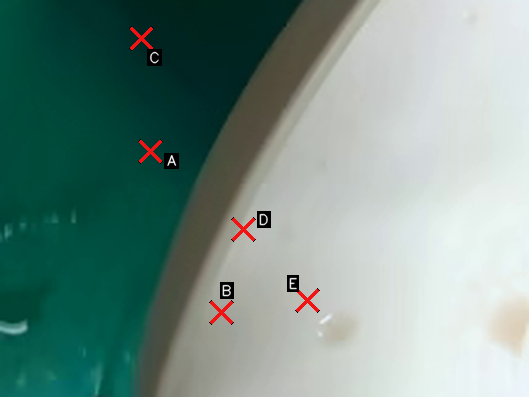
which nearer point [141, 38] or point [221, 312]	point [221, 312]
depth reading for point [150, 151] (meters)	0.20
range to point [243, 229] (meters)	0.10
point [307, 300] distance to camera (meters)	0.10
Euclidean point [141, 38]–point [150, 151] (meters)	0.03
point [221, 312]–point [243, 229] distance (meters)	0.01
